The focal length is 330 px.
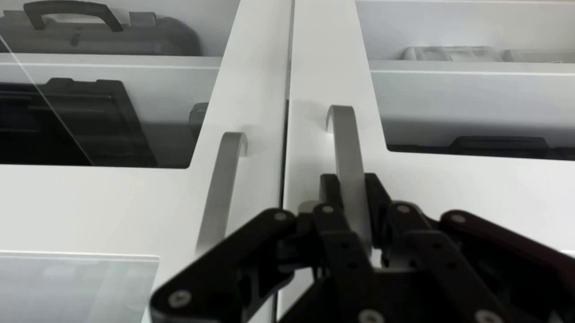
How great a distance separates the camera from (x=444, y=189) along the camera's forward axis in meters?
0.206

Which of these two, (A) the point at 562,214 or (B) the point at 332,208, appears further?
(A) the point at 562,214

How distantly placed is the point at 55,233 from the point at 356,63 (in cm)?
25.1

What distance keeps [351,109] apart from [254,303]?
137 millimetres

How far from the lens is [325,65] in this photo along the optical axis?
0.936ft

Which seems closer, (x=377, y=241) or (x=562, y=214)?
(x=377, y=241)

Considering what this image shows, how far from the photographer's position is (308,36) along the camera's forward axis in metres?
0.315

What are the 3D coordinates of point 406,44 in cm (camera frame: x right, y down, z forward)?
(20.9, -21.2, 59.3)

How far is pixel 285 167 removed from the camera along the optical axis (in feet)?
0.712

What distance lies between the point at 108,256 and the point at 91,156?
0.326 m

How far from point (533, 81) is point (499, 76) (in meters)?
0.043

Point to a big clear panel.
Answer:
[476,102]

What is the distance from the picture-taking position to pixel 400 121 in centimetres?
45.3

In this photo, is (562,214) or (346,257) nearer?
(346,257)

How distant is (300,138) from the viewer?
9.08 inches

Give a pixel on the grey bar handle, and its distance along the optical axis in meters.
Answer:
(351,166), 0.169 meters

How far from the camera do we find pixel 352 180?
0.162 meters

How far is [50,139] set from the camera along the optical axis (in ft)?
1.378

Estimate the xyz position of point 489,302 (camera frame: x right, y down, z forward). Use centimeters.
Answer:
(4.5, 3.1, 7.4)
